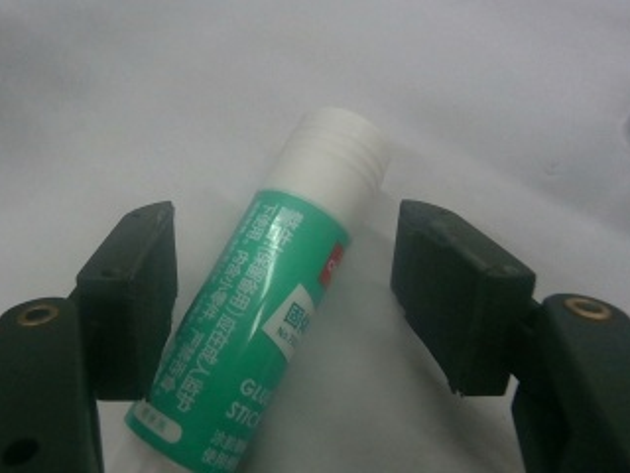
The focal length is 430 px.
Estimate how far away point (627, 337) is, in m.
0.059
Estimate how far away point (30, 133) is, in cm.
14.9
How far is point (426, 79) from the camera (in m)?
0.132
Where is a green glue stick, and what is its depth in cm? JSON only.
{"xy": [249, 318], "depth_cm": 8.4}
